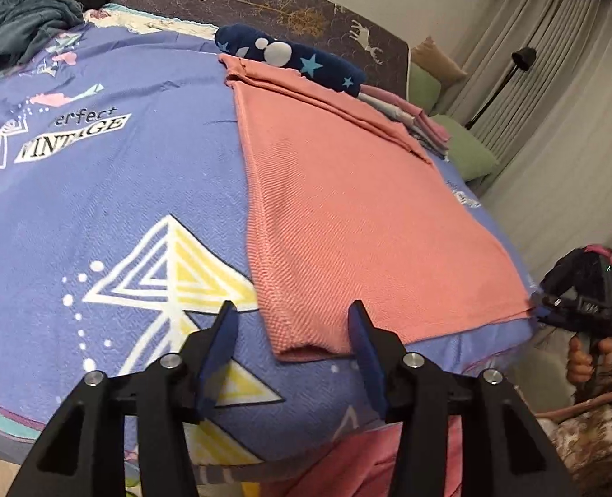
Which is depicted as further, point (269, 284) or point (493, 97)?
point (493, 97)

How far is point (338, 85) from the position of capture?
21.77 inches

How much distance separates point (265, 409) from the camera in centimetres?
9.4

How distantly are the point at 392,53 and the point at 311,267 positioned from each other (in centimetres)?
164.9

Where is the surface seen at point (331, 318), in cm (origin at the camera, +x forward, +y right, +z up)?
(12.8, 1.2, -3.3)

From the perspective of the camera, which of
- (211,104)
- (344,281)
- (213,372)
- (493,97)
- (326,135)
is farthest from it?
(493,97)

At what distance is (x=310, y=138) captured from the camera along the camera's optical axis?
0.856 feet

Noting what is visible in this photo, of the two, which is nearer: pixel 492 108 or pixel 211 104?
pixel 211 104

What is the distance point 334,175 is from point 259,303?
0.146 metres

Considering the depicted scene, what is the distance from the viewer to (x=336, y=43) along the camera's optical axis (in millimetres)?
1102

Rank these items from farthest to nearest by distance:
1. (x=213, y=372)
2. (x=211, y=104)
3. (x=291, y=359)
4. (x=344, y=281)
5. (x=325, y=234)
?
(x=211, y=104) → (x=325, y=234) → (x=344, y=281) → (x=291, y=359) → (x=213, y=372)

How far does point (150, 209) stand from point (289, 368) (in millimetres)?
107

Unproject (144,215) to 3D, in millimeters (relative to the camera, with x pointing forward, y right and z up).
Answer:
(129, -85, 17)

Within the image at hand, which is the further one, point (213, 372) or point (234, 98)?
point (234, 98)

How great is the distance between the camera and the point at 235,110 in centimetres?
24.7

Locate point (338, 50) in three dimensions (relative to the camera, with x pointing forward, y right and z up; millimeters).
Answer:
(1115, 170, 971)

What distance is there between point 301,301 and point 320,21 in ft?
4.815

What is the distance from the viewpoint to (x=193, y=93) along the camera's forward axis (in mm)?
257

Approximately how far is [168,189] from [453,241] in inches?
10.30

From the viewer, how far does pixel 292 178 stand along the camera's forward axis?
194 millimetres

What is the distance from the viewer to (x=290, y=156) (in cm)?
21.5

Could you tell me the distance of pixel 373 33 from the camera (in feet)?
3.862

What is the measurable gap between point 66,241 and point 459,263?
29.6 cm
